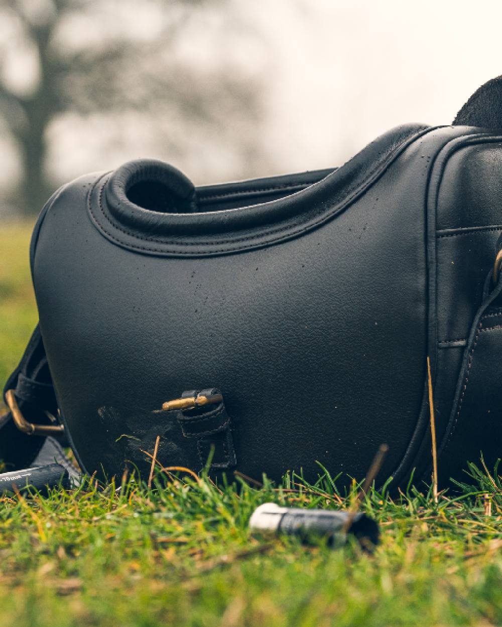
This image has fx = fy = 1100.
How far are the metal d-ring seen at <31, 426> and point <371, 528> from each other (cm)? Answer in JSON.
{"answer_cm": 33.2}
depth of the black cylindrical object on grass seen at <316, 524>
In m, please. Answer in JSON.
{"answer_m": 0.548}
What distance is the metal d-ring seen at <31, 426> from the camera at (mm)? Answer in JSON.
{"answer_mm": 804}
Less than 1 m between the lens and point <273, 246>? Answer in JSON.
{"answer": true}
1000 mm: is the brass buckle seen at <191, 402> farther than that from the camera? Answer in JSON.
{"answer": false}
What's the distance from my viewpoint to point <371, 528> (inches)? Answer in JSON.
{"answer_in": 22.0}
